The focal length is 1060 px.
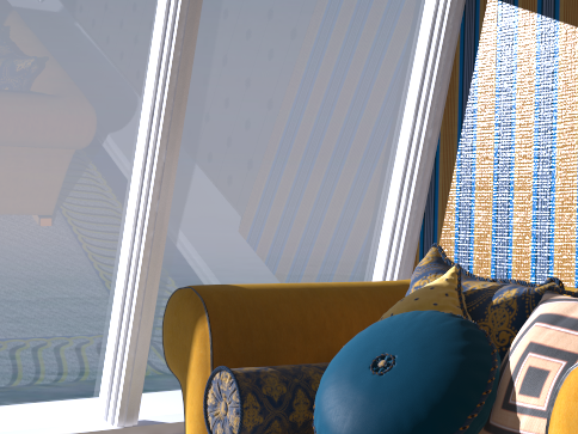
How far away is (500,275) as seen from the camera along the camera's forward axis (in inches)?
191

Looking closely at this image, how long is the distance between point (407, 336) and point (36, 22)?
2544cm

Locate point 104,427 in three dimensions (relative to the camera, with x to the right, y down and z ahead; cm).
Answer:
(-79, 90, 466)

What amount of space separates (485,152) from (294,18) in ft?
81.8

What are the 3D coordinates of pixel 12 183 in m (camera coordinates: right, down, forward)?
(-6.72, -0.83, 26.33)

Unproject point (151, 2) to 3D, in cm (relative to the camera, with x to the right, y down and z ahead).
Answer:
(-359, -558, 2776)

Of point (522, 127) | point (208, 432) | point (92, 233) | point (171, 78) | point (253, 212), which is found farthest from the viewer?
point (253, 212)

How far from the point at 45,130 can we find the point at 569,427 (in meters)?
25.8

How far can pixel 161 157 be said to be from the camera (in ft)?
14.6

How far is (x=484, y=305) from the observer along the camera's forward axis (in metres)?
2.76

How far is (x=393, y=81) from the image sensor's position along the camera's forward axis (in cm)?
3015

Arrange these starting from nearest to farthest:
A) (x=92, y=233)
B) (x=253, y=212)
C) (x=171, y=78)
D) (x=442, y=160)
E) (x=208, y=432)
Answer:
(x=208, y=432) < (x=171, y=78) < (x=442, y=160) < (x=92, y=233) < (x=253, y=212)

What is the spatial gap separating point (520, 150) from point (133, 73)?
77.3 feet

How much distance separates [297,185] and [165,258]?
422cm

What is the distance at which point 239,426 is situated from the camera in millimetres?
2676

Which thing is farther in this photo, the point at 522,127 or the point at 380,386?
the point at 522,127

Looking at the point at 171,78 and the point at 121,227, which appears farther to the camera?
the point at 121,227

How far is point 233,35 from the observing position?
28.7 meters

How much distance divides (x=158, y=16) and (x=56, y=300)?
17.6 metres

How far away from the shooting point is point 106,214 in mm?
27393

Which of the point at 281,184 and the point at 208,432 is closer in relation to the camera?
the point at 208,432

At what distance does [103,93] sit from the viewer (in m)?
27.2

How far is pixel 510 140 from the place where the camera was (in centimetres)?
482
